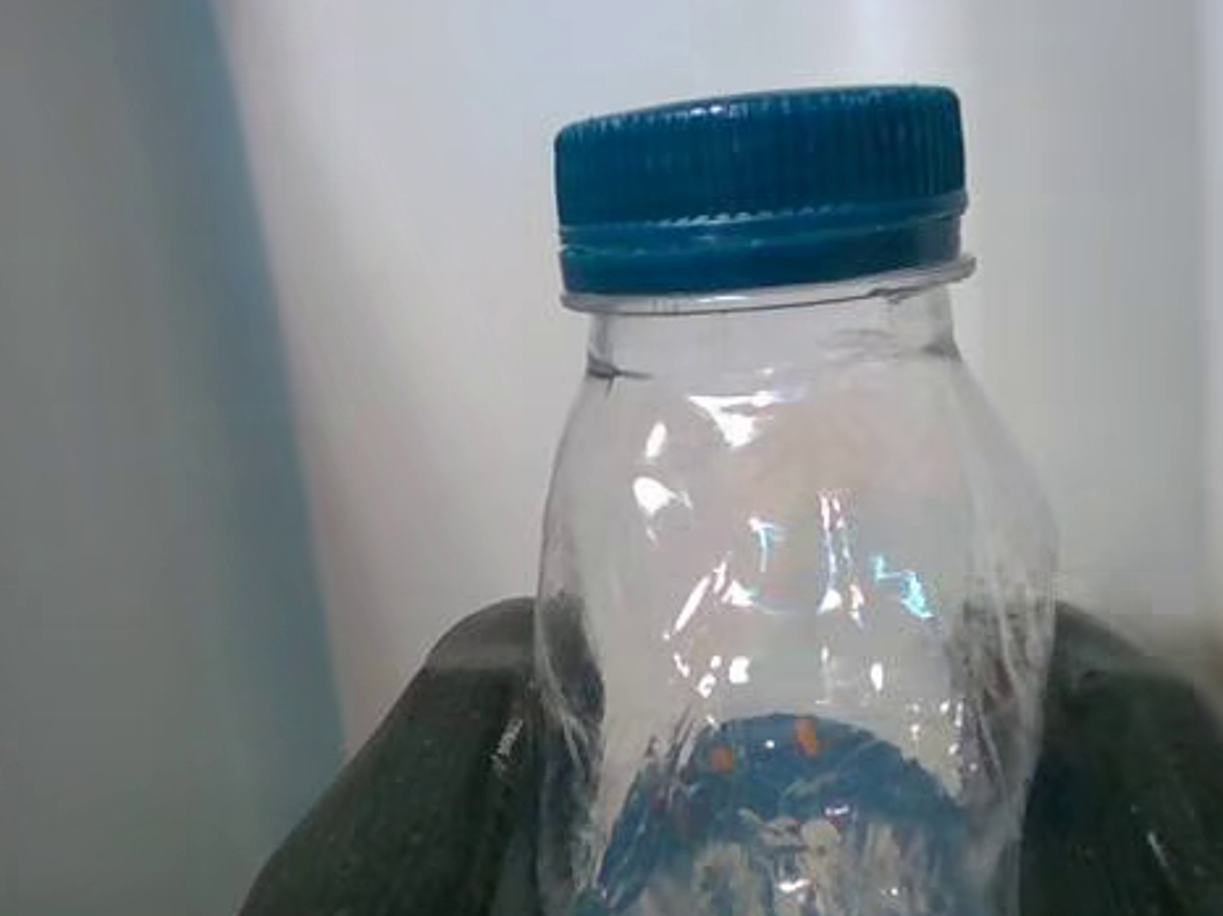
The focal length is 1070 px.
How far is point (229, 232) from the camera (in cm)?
13.4
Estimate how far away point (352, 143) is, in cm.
13.2
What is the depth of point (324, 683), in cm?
14.3
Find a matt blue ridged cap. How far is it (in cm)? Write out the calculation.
Position in the image: (751, 190)
Opposite edges: (560, 205), (963, 176)
Apparent size = √((963 - 560)² + (205 - 176)²) = 404 px
Physical size ≈ 2.7 cm
Depth = focal length · physical size / apparent size = 1070 · 2.7 / 404 = 7.2 cm
